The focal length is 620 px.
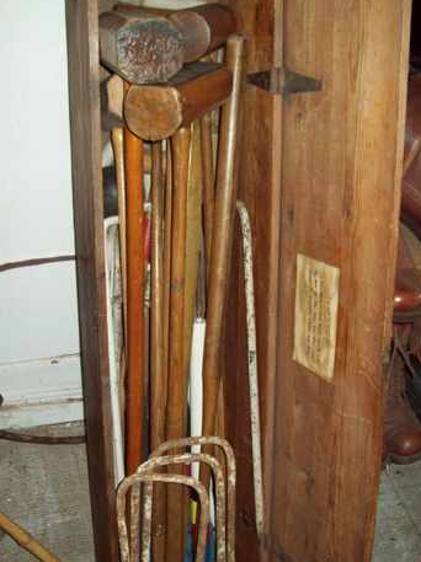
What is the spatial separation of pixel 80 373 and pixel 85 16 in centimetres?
144

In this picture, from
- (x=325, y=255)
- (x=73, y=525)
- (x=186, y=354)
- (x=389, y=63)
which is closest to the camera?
(x=389, y=63)

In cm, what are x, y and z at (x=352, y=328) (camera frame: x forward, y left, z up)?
(119, -27, -9)

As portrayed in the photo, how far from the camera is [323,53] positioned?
3.81 feet

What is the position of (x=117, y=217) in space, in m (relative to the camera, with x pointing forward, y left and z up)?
(1.45, 0.21, 0.15)

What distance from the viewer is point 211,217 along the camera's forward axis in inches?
57.2

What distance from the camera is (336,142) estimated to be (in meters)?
1.15

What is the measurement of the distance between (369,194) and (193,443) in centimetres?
64

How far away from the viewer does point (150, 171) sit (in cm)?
146

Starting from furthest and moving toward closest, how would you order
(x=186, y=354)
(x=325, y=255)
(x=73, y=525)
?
1. (x=73, y=525)
2. (x=186, y=354)
3. (x=325, y=255)

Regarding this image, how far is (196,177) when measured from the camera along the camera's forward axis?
139cm

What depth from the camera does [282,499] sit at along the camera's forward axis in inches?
59.5

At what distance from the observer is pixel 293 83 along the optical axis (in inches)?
49.4

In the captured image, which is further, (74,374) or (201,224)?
(74,374)

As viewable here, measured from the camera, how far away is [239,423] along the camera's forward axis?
5.25ft

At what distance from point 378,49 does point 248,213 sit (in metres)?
0.50

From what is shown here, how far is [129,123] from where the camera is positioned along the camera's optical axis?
3.94 feet

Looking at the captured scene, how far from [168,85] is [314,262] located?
1.46 ft

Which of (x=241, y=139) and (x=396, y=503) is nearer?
(x=241, y=139)

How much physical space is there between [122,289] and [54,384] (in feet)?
3.31

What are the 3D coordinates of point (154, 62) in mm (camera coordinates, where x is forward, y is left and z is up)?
(1163, 102, 399)

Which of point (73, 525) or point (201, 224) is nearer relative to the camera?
point (201, 224)

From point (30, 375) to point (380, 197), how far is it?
5.28 feet
